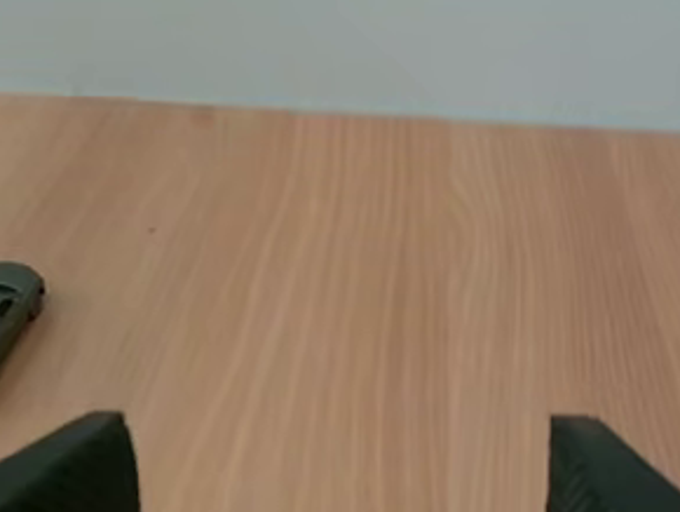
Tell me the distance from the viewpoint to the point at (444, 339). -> 13.6 in.
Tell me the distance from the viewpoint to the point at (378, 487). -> 11.3 in.
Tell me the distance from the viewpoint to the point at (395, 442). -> 11.9 in.
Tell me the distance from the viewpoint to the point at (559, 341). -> 13.5 in.
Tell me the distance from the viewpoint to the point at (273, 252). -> 15.4 in.
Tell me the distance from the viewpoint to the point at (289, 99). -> 19.5 in.
